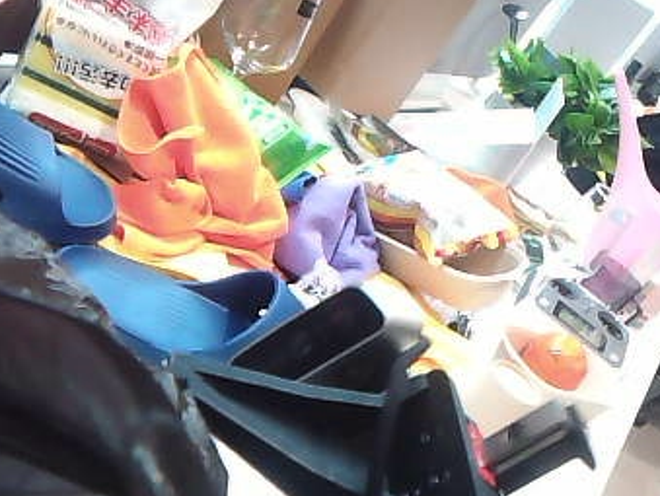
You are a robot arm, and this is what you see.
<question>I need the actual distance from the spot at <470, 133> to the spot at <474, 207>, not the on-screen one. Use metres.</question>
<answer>About 0.410m apart.</answer>
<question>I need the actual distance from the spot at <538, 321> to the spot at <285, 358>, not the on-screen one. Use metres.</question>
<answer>About 0.783m apart.</answer>
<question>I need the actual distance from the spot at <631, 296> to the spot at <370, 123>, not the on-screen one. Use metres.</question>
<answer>About 0.461m apart.</answer>
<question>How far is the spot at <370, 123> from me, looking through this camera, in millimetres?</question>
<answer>That's 1160mm.</answer>
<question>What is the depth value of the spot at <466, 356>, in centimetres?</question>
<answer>The depth is 87.3cm.</answer>
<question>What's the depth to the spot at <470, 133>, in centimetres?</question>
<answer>The camera is 131.3cm from the spot at <470, 133>.</answer>
